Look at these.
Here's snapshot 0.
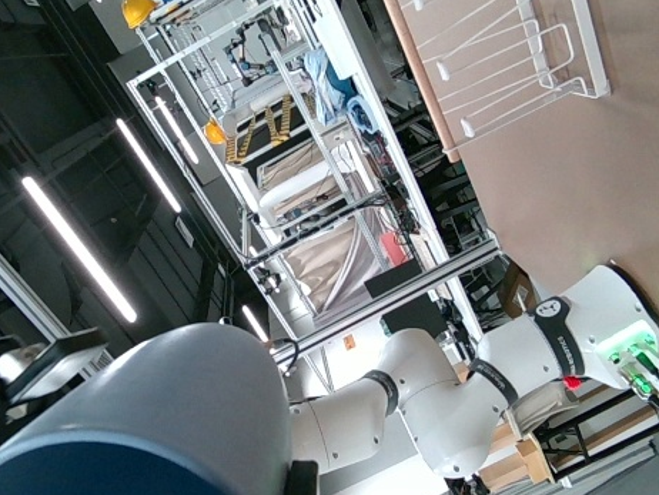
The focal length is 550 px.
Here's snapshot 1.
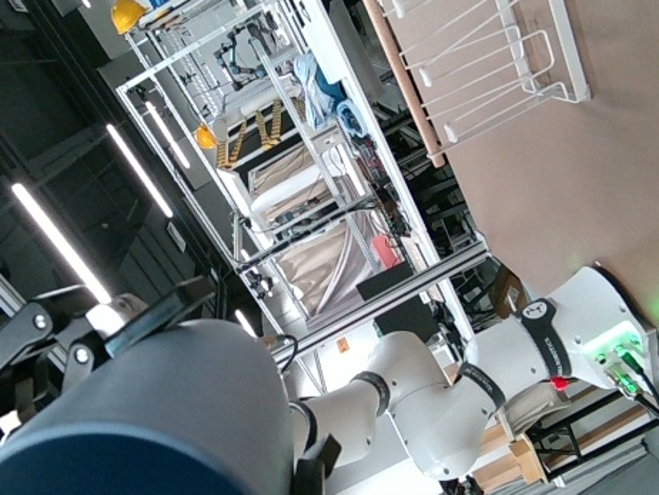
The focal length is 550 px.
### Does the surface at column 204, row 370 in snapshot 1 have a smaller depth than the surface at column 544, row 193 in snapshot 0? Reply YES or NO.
YES

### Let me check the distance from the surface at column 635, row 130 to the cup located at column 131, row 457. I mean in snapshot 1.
approx. 622 mm

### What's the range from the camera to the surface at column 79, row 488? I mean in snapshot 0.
approx. 156 mm

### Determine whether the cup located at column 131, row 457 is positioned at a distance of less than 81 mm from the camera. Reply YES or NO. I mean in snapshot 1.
NO

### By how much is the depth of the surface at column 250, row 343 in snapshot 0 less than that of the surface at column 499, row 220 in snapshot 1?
1156 mm

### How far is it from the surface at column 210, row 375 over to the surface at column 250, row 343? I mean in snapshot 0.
approx. 36 mm

